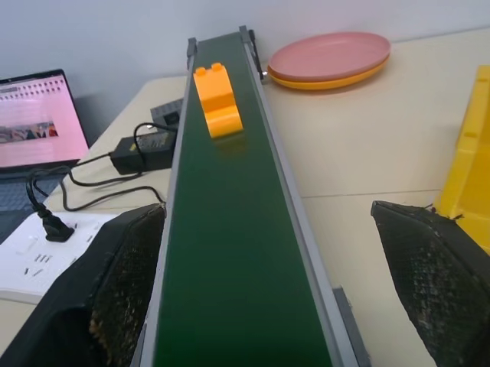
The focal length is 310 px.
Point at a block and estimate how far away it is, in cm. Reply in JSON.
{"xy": [218, 99], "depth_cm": 28.8}
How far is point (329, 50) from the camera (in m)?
0.602
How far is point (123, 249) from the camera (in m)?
0.069
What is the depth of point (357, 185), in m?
0.324
